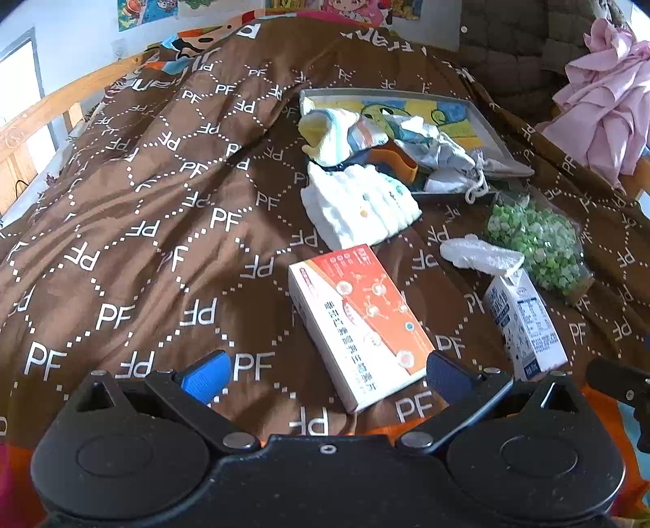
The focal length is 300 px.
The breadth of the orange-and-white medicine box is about 8.4 centimeters.
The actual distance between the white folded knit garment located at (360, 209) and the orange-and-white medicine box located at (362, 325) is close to 16.0 centimeters.
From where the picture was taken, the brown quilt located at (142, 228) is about 27.9 centimeters away.
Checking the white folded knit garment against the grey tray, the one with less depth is the white folded knit garment.
